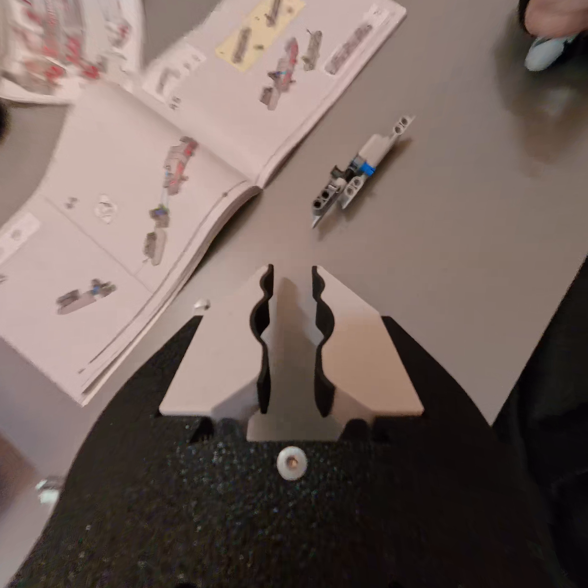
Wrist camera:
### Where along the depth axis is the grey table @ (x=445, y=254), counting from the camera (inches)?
Approx. 7 inches.

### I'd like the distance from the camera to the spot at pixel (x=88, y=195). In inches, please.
Approx. 7 inches.

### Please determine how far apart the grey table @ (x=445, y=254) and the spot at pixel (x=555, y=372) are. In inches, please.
Approx. 5 inches.

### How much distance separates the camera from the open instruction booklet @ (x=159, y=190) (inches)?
Approx. 6 inches.

